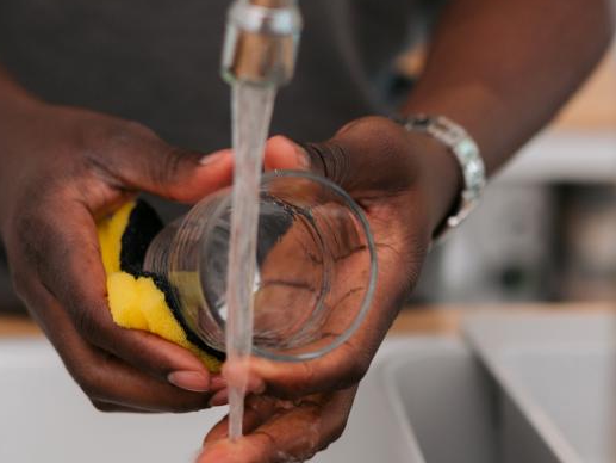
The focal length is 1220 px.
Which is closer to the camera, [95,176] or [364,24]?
[95,176]

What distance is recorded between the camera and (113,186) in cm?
52

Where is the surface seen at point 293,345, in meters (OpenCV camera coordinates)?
(-0.01, 0.05, 0.49)

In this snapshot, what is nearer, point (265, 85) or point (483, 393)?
point (265, 85)

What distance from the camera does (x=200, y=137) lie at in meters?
0.85

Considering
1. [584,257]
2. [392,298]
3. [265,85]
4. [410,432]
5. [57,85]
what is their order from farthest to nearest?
[584,257] > [57,85] > [410,432] > [392,298] > [265,85]

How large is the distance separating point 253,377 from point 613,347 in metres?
0.38

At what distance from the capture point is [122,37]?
2.74 feet

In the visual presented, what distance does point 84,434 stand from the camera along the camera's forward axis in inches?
28.4

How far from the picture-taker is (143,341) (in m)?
0.49

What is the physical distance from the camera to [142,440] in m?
0.72

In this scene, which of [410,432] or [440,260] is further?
[440,260]

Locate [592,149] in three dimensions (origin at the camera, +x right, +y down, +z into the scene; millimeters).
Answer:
(384, -110, 1642)

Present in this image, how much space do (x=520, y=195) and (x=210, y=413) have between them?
3.38 feet

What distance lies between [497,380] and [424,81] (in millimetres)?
191

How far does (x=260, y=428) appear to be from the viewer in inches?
19.5

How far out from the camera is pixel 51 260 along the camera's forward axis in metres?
0.51

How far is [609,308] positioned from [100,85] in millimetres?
434

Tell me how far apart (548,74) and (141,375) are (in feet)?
1.16

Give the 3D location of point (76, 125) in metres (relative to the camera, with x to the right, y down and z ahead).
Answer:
(-0.10, -0.05, 0.56)

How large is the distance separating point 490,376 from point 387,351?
2.5 inches

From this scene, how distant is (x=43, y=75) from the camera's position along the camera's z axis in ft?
2.80

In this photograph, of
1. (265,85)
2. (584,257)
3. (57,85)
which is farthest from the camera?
(584,257)
